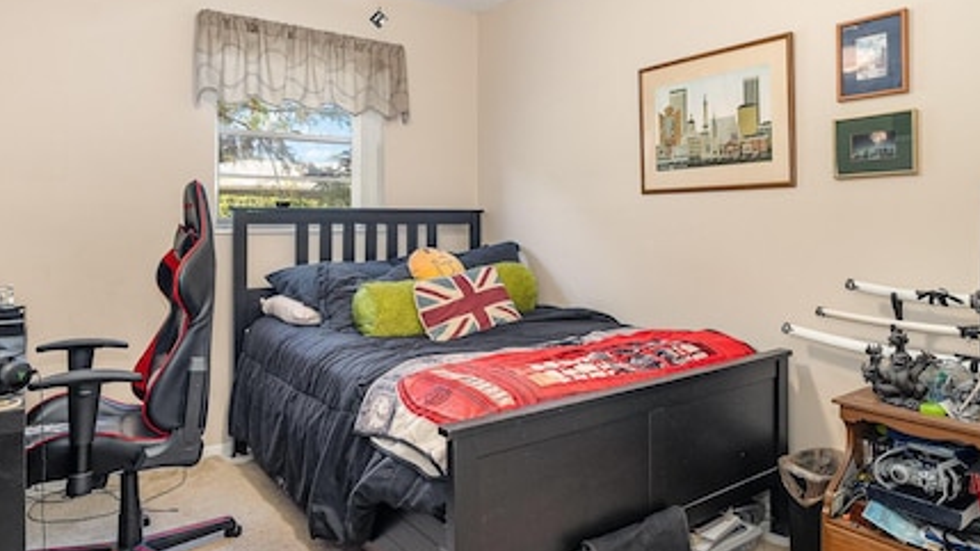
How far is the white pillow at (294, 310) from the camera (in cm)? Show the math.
Endpoints: (260, 299), (320, 323)
Physical span ≈ 31.2 cm
Span in the image = √((320 - 260)² + (323 - 299)²) = 65 px
Focal length ≈ 650 px
Depth = focal length × physical span / span in the image = 650 × 31.2 / 65 = 312.0 cm
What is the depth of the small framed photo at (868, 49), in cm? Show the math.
Endpoints: (872, 15), (872, 97)
Physical span ≈ 30.0 cm
Span in the image = 97 - 15 = 82 px
Depth = focal length × physical span / span in the image = 650 × 30.0 / 82 = 237.8 cm
